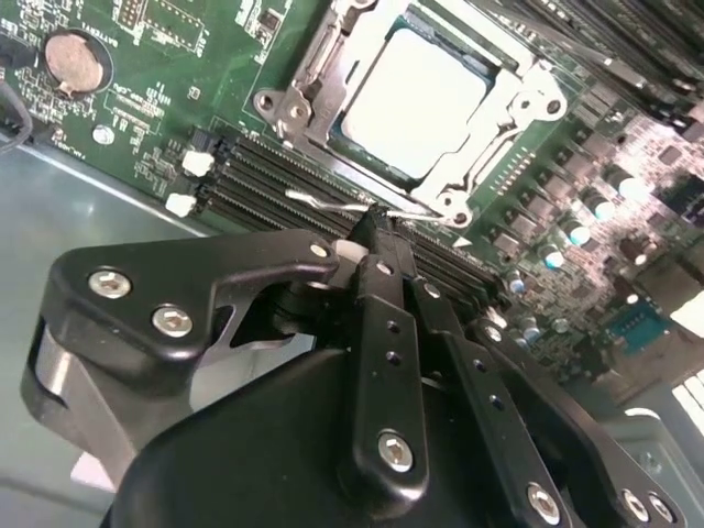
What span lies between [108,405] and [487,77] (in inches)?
6.02

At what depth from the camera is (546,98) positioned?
16.0 cm

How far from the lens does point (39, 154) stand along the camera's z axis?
0.573 ft

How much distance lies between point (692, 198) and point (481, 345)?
0.426 feet

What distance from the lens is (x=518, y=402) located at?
102mm

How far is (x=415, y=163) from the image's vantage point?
171mm

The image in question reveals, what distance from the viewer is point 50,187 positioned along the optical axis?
0.580 ft

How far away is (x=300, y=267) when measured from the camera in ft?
0.333

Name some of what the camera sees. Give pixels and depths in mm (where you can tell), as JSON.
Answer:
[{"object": "thin wire locking lever", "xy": [319, 202]}, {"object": "coin battery", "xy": [75, 62], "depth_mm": 156}, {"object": "cpu cover", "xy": [509, 103], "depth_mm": 159}]

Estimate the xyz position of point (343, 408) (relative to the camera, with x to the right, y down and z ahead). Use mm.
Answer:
(-1, 24, 72)

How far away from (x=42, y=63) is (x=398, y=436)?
0.187 m

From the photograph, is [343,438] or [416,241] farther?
[416,241]

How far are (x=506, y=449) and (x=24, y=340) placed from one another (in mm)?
282

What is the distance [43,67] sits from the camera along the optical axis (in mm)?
164

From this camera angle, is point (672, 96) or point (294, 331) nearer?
point (294, 331)

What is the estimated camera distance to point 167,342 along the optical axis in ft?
0.215

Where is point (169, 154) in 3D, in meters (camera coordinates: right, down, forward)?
(-0.075, -0.045, 0.181)
